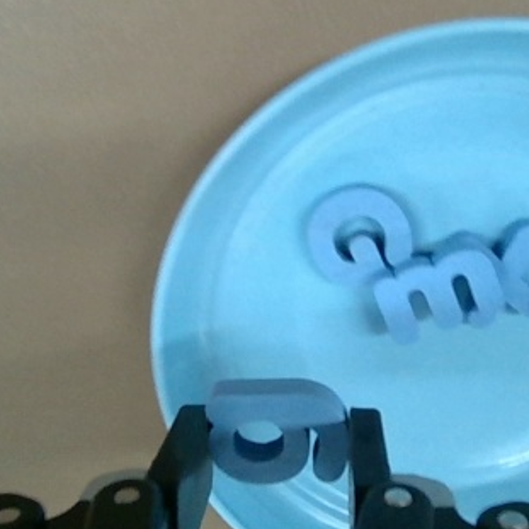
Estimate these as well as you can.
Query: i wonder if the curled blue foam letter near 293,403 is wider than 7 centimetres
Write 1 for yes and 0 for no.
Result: 0
